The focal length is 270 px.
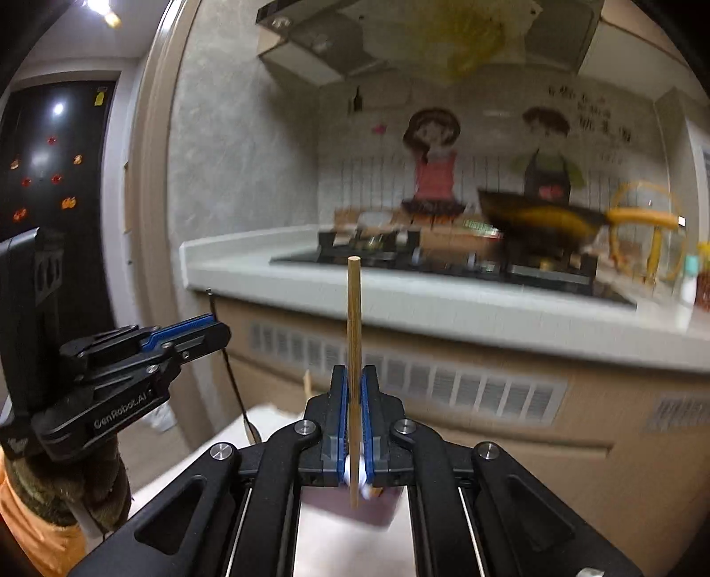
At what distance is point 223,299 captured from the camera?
0.572 m

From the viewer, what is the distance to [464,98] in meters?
0.677

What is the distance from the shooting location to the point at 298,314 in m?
0.470

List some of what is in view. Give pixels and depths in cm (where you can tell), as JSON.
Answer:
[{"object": "holder", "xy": [373, 511], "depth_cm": 28.9}, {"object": "wooden chopstick", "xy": [354, 320]}]

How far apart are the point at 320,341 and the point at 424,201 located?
640 mm

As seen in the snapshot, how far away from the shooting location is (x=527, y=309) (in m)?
0.271

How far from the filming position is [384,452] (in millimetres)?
73

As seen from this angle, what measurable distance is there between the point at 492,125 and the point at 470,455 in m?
0.955

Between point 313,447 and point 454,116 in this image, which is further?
point 454,116

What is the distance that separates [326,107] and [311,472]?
1.192 metres

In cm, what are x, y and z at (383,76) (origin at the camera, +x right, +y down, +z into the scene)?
(11.4, -84.6, 76.9)

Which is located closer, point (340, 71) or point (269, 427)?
point (269, 427)

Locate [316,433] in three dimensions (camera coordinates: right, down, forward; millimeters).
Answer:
(-11, 41, 76)

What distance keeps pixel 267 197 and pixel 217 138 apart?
0.266m

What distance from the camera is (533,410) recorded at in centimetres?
31.3

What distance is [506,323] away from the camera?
287mm

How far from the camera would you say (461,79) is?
0.642 metres
